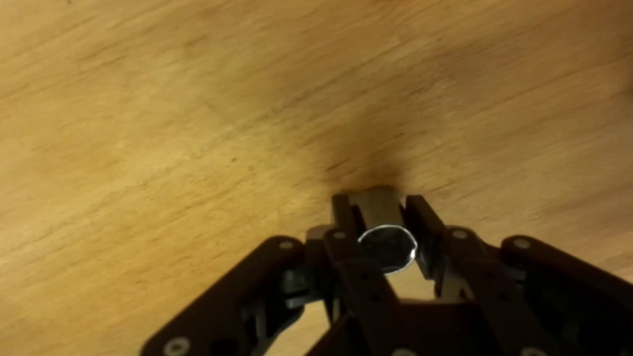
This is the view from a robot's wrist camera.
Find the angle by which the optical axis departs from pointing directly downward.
27 deg.

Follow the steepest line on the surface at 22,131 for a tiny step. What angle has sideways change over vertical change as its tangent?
90 deg.

